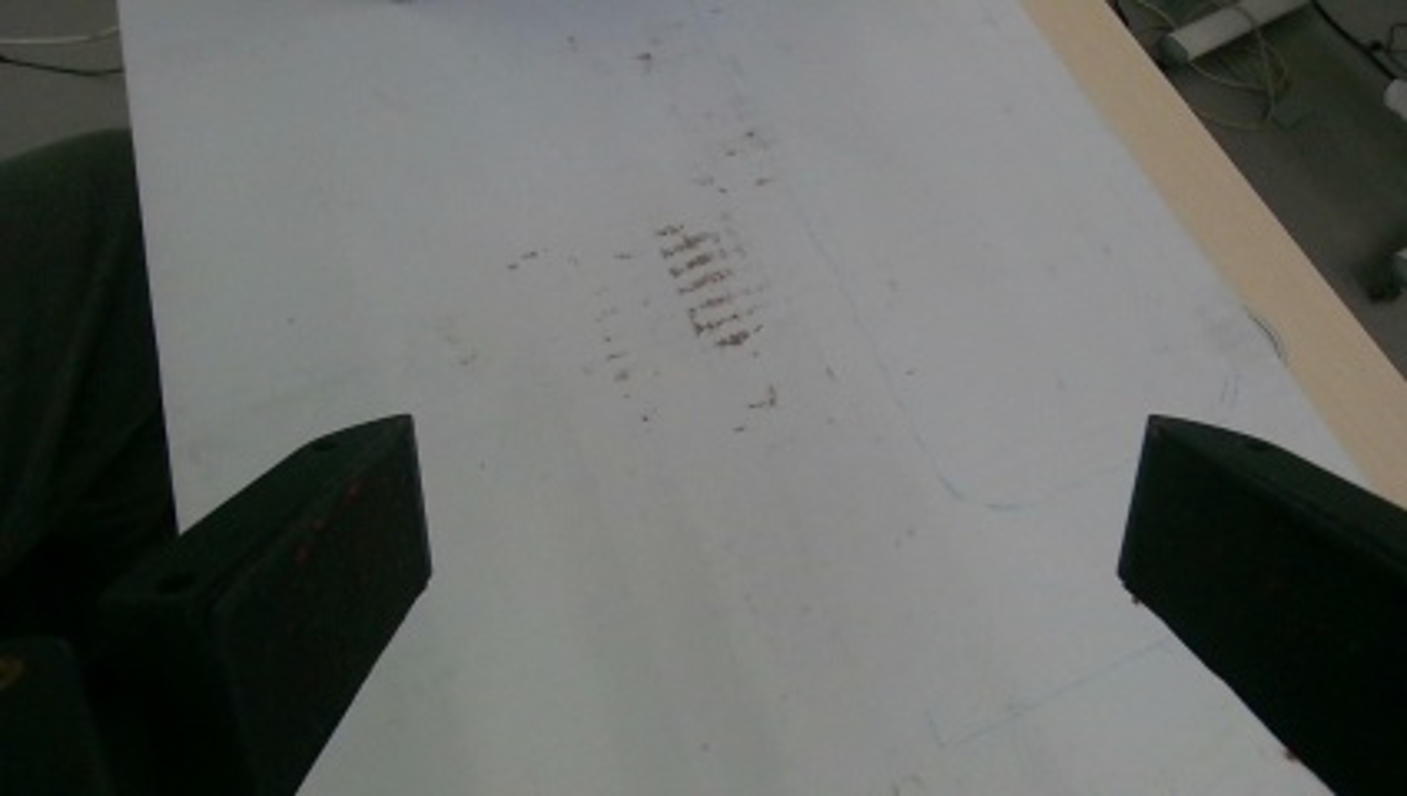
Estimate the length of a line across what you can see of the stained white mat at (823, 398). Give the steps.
True size ≈ 53.2 cm
Edge pixels: (167, 398), (1305, 398)
Size in the image = 1305 − 167 = 1138 px
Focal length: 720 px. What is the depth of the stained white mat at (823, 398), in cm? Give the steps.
Depth = focal length × true size ÷ size in the image = 720 × 53.2 ÷ 1138 = 33.7 cm
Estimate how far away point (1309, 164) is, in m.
1.467
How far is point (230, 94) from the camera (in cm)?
36.3
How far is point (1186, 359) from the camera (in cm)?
36.1
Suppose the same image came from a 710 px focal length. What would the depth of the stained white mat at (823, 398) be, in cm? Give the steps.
Depth = focal length × true size ÷ size in the image = 710 × 53.2 ÷ 1138 = 33.2 cm
